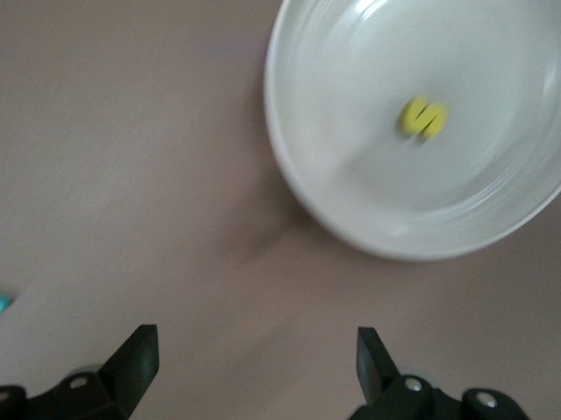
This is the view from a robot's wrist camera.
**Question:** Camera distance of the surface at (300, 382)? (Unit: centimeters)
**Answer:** The depth is 26.3 centimeters.

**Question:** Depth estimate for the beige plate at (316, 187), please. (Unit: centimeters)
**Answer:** Somewhere near 20.4 centimeters.

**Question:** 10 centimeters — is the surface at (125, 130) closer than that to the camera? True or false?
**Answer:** false

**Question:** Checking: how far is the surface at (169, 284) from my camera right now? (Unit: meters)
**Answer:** Somewhere near 0.233 meters.

